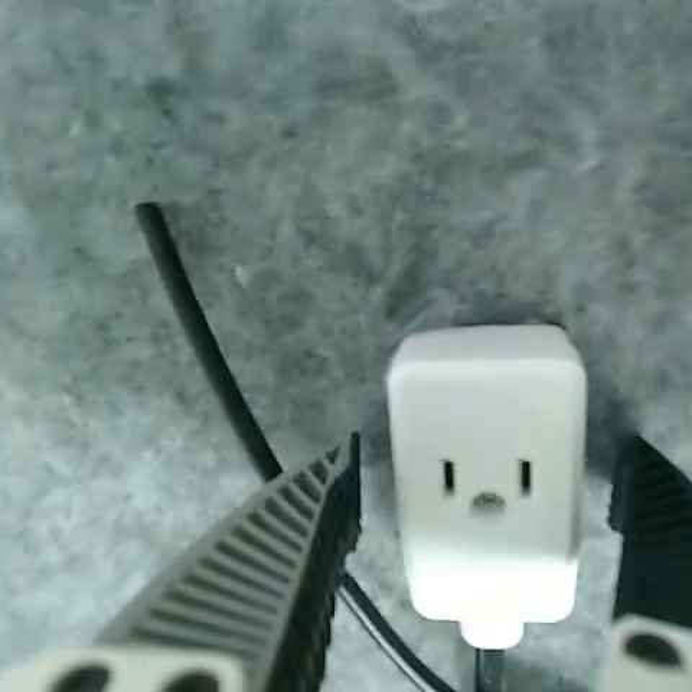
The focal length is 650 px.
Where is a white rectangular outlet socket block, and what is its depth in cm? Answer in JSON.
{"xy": [486, 400], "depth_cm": 11.4}
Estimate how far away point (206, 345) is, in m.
0.13
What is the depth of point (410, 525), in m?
0.12
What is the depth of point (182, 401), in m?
0.14
